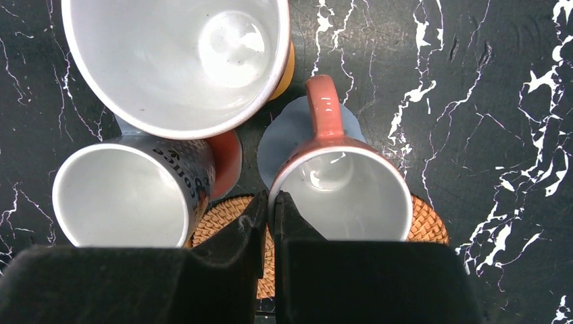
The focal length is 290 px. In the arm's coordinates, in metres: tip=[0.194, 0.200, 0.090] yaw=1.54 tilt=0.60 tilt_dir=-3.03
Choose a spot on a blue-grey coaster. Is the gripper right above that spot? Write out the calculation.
Blue-grey coaster: at (289, 129)
Going straight down, the gripper lands at: (284, 160)
Offset right in the image ~ 0.003 m
Offset up in the image ~ 0.024 m
Image right, in the arm's axes = (cos(yaw), sin(yaw)) = (cos(1.54), sin(1.54)) = (0.031, 1.000)
Image up, in the arm's axes = (-sin(yaw), cos(yaw)) = (-1.000, 0.031)
Move = offset right * image right + offset up * image up = 0.003 * (0.031, 1.000) + 0.024 * (-1.000, 0.031) = (-0.024, 0.004) m
Target = tip + move = (0.194, 0.200) + (-0.024, 0.004) = (0.170, 0.204) m
Length of the move = sqrt((-0.024)**2 + 0.004**2) = 0.024 m
Lined up (within 0.02 m)? 0.024 >= 0.02, so no
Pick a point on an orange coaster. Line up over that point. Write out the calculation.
Orange coaster: at (428, 231)
Going straight down, the gripper lands at: (284, 160)
Offset right in the image ~ 0.114 m
Offset up in the image ~ -0.055 m
Image right, in the arm's axes = (cos(yaw), sin(yaw)) = (cos(1.54), sin(1.54)) = (0.031, 1.000)
Image up, in the arm's axes = (-sin(yaw), cos(yaw)) = (-1.000, 0.031)
Move = offset right * image right + offset up * image up = 0.114 * (0.031, 1.000) + (-0.055) * (-1.000, 0.031) = (0.059, 0.112) m
Target = tip + move = (0.194, 0.200) + (0.059, 0.112) = (0.253, 0.312) m
Length of the move = sqrt(0.059**2 + 0.112**2) = 0.127 m
Already lined up (within 0.02 m)? 0.127 >= 0.02, so no
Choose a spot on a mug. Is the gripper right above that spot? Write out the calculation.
Mug: at (180, 60)
Going straight down, the gripper lands at: (284, 160)
Offset right in the image ~ -0.054 m
Offset up in the image ~ 0.069 m
Image right, in the arm's axes = (cos(yaw), sin(yaw)) = (cos(1.54), sin(1.54)) = (0.031, 1.000)
Image up, in the arm's axes = (-sin(yaw), cos(yaw)) = (-1.000, 0.031)
Move = offset right * image right + offset up * image up = -0.054 * (0.031, 1.000) + 0.069 * (-1.000, 0.031) = (-0.071, -0.052) m
Target = tip + move = (0.194, 0.200) + (-0.071, -0.052) = (0.123, 0.148) m
Length of the move = sqrt((-0.071)**2 + (-0.052)**2) = 0.088 m
Lined up (within 0.02 m)? 0.088 >= 0.02, so no
